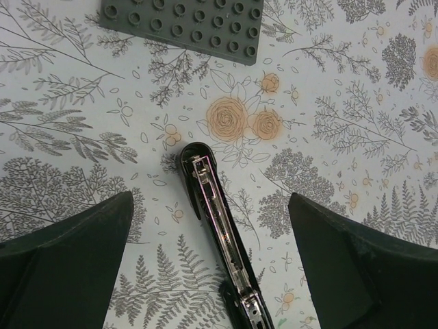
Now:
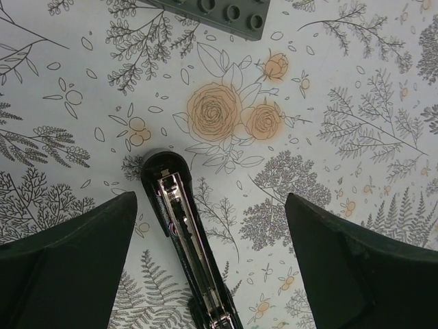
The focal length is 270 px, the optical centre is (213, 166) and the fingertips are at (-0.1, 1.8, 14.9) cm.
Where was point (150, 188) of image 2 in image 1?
[183, 175]
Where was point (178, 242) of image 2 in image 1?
[210, 224]
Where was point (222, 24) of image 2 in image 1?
[227, 54]
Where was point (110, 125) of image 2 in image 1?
[151, 131]
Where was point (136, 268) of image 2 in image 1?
[173, 251]
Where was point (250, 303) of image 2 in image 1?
[276, 292]
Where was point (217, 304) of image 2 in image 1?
[246, 284]
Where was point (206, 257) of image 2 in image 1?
[234, 237]
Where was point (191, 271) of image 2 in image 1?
[222, 249]
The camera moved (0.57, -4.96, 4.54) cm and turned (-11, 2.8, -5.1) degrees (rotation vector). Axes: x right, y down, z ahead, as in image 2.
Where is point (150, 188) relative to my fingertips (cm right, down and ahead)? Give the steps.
Same point in image 1: (183, 175)
Lens distortion: small
With the camera's turn undone = (183, 175) rotated by (11, -2.8, 5.1) degrees = (171, 119)
Disparity in y = 119 - 188 = -69 px
Pixels from centre = 119 - 166 = -47 px
Depth = (focal length * move down - pixels from centre * move ahead) / disparity = (270 * (-4.96) - (-47) * 4.54) / (-69) = (-1339.2 - (-213.38)) / (-69) = -1125.82 / (-69) = 16.3 cm
Right of the camera = (x - centre x) * depth / focal length = (150 - 213) * 16.3 / 270 = -3.8 cm
Down from the camera = (y - centre y) * depth / focal length = (188 - 166) * 16.3 / 270 = 1.3 cm
From the fingertips = (right, down, depth) - fingertips = (-3.8, 1.3, 16.3) - (-0.1, 1.8, 14.9) = (-3.7, -0.5, 1.4) cm
Is that point where the fingertips would close? maybe
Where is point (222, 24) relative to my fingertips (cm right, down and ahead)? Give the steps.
Same point in image 1: (227, 54)
Lens distortion: small
With the camera's turn undone = (227, 54) rotated by (11, -2.8, 5.1) degrees = (228, -11)
Disparity in y = -11 - 24 = -35 px
Pixels from centre = -11 - 166 = -177 px
Depth = (focal length * move down - pixels from centre * move ahead) / disparity = (270 * (-4.96) - (-177) * 4.54) / (-35) = (-1339.2 - (-803.58)) / (-35) = -535.62 / (-35) = 15.3 cm
Right of the camera: about 0.5 cm
Down from the camera: about -8.2 cm
From the fingertips = (right, down, depth) - fingertips = (0.5, -8.2, 15.3) - (-0.1, 1.8, 14.9) = (0.6, -10.0, 0.4) cm
Is that point where the fingertips would close? no
